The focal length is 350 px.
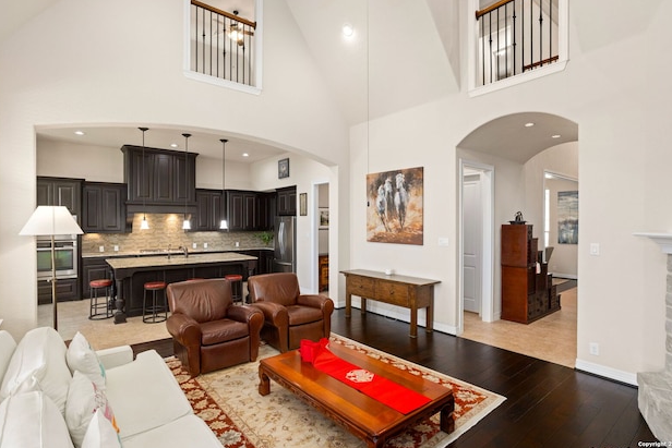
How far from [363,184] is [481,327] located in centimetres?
292

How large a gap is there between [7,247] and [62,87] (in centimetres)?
178

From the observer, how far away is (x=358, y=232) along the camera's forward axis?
20.5ft

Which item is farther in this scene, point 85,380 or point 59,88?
point 59,88

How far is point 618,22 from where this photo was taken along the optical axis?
3238 millimetres

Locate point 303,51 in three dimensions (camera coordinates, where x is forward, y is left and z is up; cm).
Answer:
(561, 52, 278)

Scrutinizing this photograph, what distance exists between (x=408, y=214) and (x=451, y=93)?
5.90 ft

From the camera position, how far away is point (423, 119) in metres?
5.12

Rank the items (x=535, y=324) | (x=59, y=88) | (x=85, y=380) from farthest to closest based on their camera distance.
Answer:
(x=535, y=324) > (x=59, y=88) > (x=85, y=380)

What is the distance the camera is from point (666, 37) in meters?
3.01

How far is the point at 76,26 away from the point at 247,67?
2.76 metres

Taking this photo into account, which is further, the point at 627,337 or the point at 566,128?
the point at 566,128

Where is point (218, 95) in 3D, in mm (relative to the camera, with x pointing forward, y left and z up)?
(4738, 1596, 1754)

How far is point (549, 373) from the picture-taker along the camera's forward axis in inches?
141

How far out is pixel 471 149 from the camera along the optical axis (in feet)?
16.5

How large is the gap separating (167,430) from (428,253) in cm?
401

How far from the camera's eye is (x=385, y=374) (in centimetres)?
273

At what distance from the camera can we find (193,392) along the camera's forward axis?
10.3 feet

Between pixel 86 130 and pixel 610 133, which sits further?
pixel 86 130

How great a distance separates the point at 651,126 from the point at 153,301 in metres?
6.84

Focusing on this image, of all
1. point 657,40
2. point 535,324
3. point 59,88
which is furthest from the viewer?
point 535,324

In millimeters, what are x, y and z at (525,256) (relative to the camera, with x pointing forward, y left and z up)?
(5262, -2848, -491)

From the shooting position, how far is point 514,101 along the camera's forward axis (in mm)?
4075
